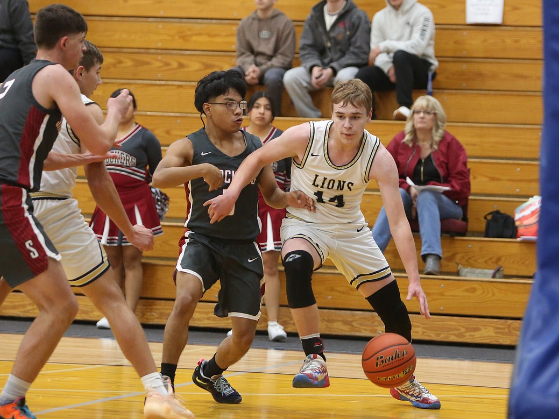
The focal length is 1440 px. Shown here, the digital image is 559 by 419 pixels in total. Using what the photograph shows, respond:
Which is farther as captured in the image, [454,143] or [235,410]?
[454,143]

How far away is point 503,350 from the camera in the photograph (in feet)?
42.0

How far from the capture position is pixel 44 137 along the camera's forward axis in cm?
603

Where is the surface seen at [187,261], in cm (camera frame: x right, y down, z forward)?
(-49, 28, 770)

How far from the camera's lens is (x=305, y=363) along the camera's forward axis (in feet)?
26.3

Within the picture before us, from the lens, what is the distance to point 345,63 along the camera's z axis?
1630cm

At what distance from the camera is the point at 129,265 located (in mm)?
13535

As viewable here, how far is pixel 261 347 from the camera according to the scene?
39.8 ft

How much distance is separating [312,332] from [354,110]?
4.21 ft

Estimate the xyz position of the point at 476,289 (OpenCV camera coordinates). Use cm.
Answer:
(178, 72, 1301)

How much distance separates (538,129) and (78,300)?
17.8ft

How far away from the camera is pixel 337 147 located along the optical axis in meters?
8.56

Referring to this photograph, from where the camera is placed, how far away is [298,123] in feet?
50.5

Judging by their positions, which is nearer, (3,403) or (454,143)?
(3,403)

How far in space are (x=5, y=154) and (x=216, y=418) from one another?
1885 mm

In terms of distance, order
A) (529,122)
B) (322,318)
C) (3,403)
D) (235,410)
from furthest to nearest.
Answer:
(529,122) > (322,318) > (235,410) > (3,403)

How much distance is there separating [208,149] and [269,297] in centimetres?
471

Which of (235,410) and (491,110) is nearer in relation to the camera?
(235,410)

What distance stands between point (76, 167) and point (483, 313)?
6.49m

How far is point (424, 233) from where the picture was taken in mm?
13161

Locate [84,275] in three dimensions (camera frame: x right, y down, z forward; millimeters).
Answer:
(-898, 304, 6621)

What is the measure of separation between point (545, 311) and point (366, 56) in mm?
13745

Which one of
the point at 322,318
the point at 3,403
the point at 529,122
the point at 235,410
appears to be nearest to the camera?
the point at 3,403
